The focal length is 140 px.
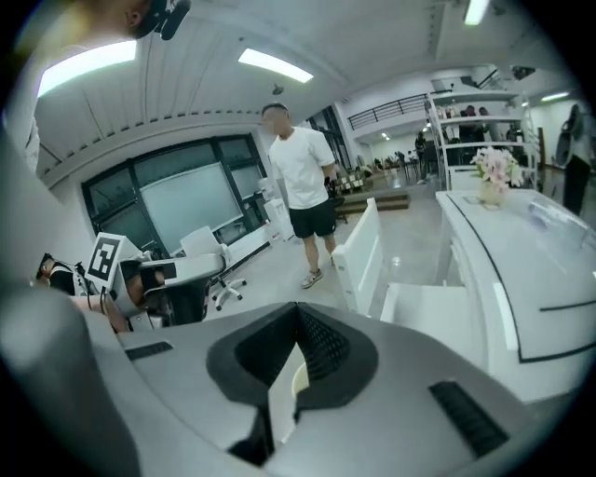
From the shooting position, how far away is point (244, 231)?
2.943m

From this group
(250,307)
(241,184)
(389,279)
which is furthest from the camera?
(241,184)

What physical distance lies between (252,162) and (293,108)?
1.767 metres

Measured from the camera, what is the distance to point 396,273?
3.754 feet

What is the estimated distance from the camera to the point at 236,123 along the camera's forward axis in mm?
2232

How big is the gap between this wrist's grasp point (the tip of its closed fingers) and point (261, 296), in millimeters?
1598

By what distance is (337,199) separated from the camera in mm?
2637

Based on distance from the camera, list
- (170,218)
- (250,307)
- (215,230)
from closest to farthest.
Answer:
(250,307) → (170,218) → (215,230)

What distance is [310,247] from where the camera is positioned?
4.490 ft

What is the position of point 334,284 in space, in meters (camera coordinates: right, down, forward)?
(0.344, 0.485, 1.327)

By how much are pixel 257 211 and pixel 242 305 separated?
7.199 ft

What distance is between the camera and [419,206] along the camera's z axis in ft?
7.192

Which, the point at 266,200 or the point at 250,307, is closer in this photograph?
the point at 250,307

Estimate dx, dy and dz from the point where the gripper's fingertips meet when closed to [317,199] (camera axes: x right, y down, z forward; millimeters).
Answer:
(146, -350, 1022)

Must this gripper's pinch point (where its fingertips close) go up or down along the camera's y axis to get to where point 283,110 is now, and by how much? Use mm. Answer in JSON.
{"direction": "up", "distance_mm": 957}

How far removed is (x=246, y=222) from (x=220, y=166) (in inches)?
51.44

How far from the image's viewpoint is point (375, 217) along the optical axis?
494 mm

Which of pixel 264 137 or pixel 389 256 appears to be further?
pixel 264 137

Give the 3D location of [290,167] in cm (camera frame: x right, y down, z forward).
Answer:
(-7.8, -53.2, 102.0)

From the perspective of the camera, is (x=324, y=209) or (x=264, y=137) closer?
(x=324, y=209)

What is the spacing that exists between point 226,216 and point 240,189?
67.3cm

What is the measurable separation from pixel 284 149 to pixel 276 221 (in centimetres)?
181.3

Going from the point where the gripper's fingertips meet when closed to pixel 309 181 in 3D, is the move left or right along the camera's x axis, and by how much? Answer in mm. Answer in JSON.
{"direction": "right", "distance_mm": 81}

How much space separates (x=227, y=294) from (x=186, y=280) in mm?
1953

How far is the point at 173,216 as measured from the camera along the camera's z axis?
1.892 meters

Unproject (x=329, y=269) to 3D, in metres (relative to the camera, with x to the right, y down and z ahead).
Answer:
(0.334, 0.390, 1.565)

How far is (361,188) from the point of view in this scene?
3.651 metres
